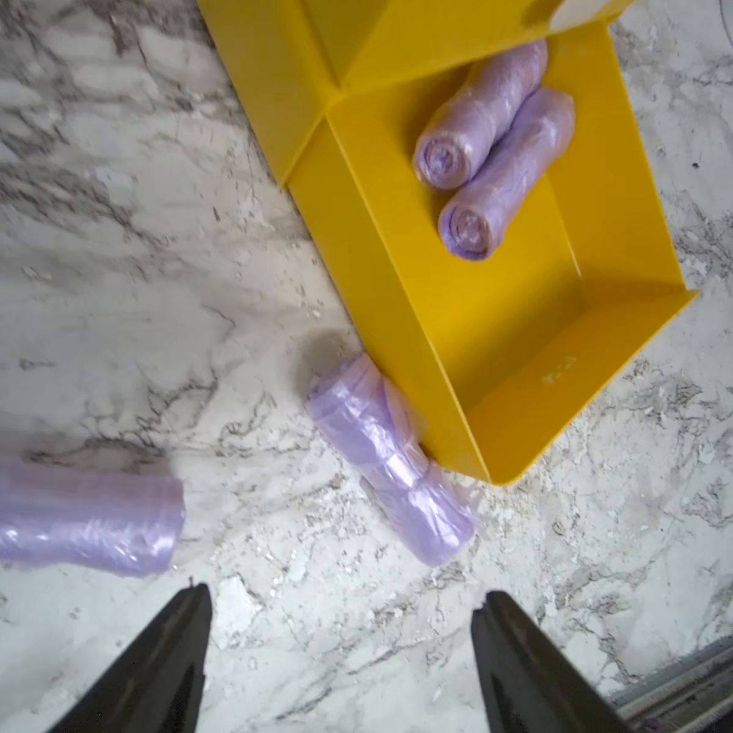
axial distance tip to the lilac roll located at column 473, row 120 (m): 0.171
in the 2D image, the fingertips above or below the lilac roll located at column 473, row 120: below
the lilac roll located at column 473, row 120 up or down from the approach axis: up
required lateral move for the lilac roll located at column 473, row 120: right
